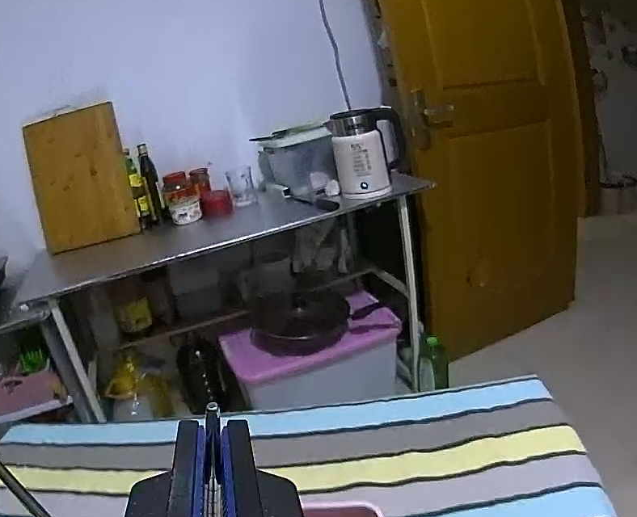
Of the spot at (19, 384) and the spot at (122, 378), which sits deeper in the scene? spot at (122, 378)
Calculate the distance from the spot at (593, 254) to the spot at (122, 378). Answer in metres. 2.46
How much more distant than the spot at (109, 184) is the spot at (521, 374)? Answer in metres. 0.23
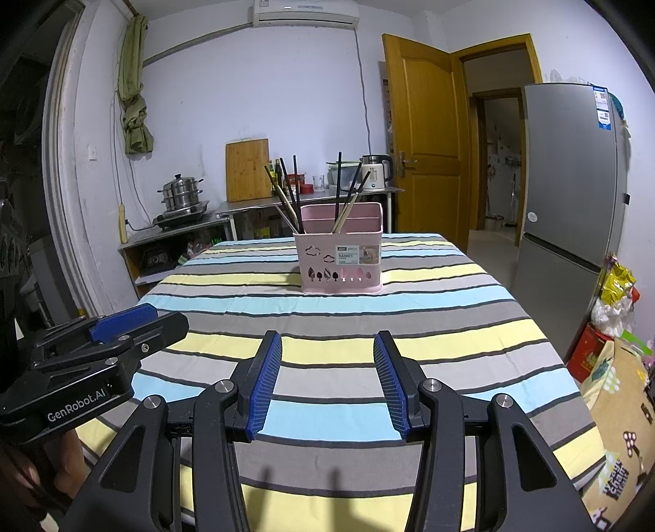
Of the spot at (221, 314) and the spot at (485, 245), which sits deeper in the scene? spot at (485, 245)
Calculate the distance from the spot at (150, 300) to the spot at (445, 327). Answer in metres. 0.56
